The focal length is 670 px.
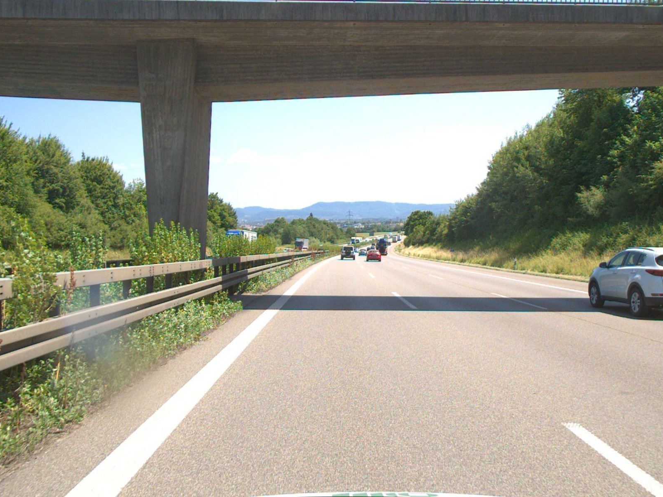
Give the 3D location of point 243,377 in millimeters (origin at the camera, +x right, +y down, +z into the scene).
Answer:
(-1041, 1456, 7943)

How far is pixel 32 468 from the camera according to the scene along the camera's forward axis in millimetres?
4701

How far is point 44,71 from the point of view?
17.4m

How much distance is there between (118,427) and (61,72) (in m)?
13.9

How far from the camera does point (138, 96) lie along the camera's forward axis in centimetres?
1846

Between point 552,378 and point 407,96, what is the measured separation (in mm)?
13668

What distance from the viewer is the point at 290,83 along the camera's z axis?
18.1 meters

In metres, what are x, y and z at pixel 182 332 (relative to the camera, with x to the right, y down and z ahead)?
(-2.30, 1.24, 10.44)

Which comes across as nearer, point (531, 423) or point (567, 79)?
point (531, 423)

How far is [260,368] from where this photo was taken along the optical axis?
28.4 ft

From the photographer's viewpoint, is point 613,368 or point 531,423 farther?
point 613,368

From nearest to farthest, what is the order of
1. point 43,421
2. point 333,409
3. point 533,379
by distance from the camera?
point 43,421 < point 333,409 < point 533,379

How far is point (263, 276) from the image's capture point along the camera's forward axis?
81.6 ft

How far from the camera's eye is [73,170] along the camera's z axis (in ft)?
224

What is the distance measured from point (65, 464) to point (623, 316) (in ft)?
47.3

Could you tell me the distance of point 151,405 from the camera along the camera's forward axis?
21.5 feet

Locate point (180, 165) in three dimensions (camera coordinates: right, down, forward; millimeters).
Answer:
(-3842, -2009, 17121)

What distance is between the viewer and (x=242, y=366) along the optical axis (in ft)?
28.6

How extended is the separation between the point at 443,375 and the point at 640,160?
43.7 m

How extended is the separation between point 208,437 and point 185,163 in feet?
41.2

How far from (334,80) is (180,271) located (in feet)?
25.3

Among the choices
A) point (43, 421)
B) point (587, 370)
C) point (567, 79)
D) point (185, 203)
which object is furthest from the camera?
point (567, 79)

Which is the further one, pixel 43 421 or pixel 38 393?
pixel 38 393
